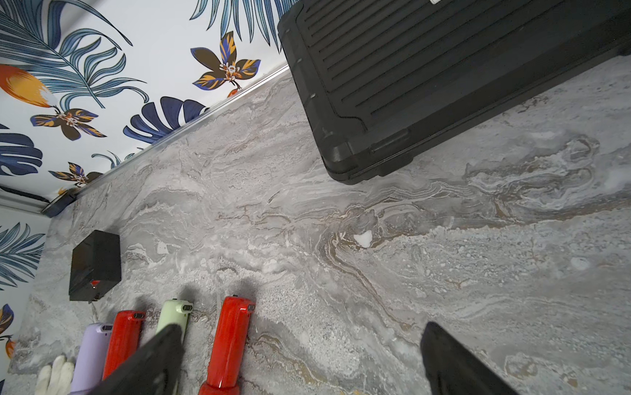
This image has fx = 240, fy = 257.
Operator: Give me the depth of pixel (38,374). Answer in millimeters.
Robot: approx. 451 mm
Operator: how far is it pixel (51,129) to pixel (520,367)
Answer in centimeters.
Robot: approx. 84.1 cm
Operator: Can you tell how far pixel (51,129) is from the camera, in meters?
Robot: approx. 0.503 m
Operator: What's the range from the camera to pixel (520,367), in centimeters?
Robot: approx. 20.6 cm
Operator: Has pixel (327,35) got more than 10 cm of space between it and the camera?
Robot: yes
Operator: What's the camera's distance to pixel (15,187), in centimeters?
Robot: approx. 62.3 cm
